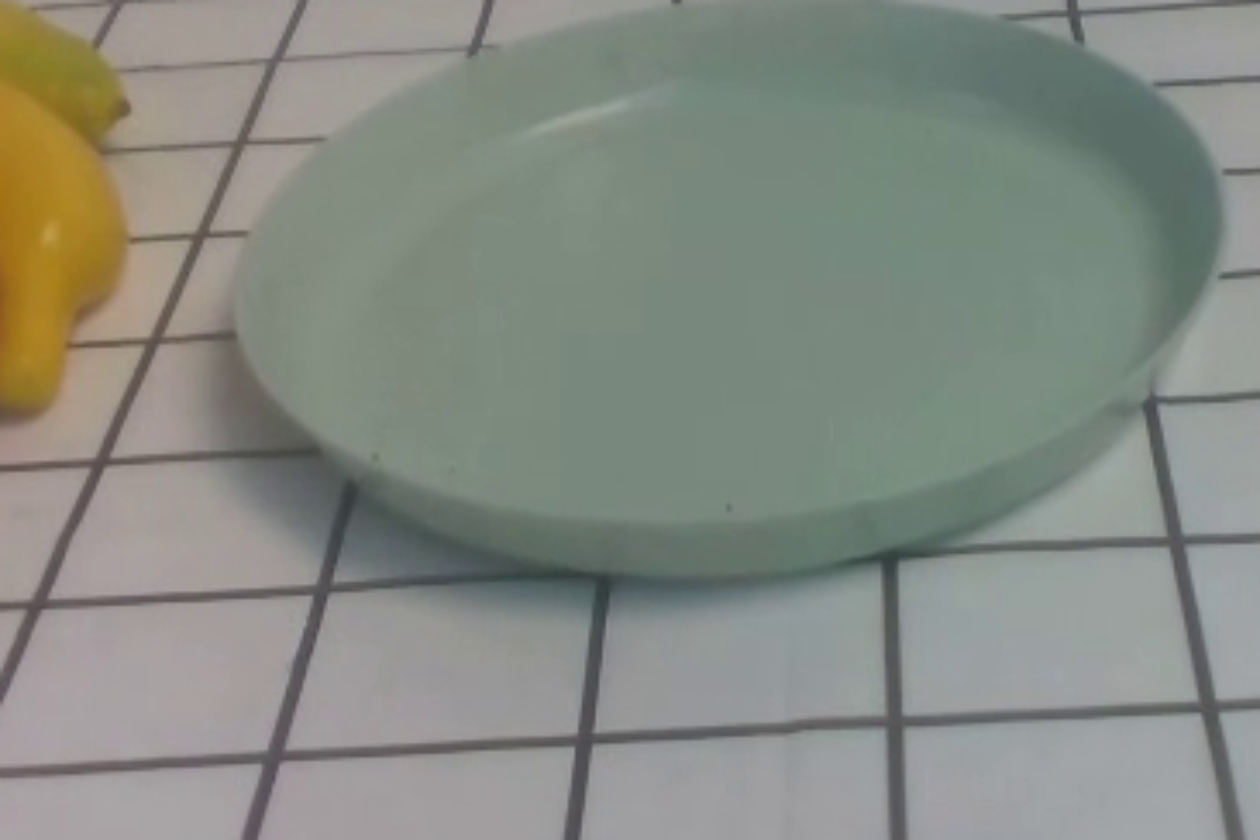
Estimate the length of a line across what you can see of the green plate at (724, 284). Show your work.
Real span: about 18.2 cm
Edges: (235, 290), (1210, 290)
Apparent span = 1210 - 235 = 975 px
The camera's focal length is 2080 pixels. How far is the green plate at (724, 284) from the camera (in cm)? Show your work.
Depth = focal length * real span / apparent span = 2080 * 18.2 / 975 = 38.8 cm
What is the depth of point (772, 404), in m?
0.381
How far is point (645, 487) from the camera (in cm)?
36.4
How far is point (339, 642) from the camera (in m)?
0.341
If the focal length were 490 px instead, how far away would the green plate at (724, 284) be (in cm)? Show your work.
Depth = focal length * real span / apparent span = 490 * 18.2 / 975 = 9.1 cm
